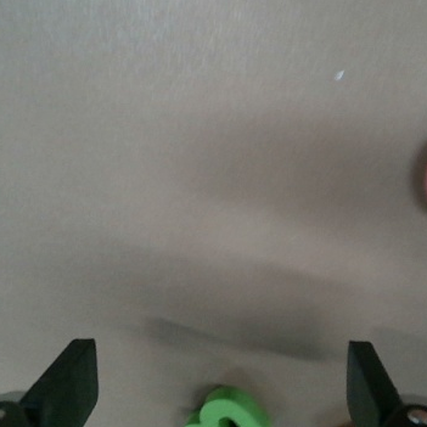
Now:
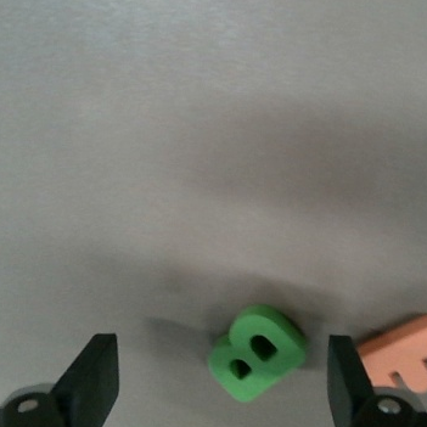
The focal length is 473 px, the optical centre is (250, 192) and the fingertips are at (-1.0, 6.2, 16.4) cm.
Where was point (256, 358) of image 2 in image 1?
out of view
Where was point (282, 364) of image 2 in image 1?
out of view
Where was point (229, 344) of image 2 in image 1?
[199, 423]
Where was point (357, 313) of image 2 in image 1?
[317, 408]
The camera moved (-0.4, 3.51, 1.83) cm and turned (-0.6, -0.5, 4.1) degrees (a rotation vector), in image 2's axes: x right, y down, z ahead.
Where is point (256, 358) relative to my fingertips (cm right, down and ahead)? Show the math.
In image 1: out of view, so can't triangulate
Depth by eye ≈ 15.7 cm
Right of the camera = (x - centre x) * depth / focal length = (256 - 250) * 15.7 / 473 = 0.2 cm
Down from the camera = (y - centre y) * depth / focal length = (358 - 192) * 15.7 / 473 = 5.5 cm
Offset = (right, down, depth) - fingertips = (0.2, 5.5, 15.7) - (-1.0, 6.2, 16.4) = (1.2, -0.7, -0.7) cm
If I closed now, would that point be between the fingertips? yes
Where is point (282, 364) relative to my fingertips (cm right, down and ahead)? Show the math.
In image 1: out of view, so can't triangulate
Depth by eye ≈ 15.6 cm
Right of the camera = (x - centre x) * depth / focal length = (282 - 250) * 15.6 / 473 = 1.1 cm
Down from the camera = (y - centre y) * depth / focal length = (364 - 192) * 15.6 / 473 = 5.7 cm
Offset = (right, down, depth) - fingertips = (1.1, 5.7, 15.6) - (-1.0, 6.2, 16.4) = (2.1, -0.5, -0.8) cm
If I closed now, would that point be between the fingertips? maybe
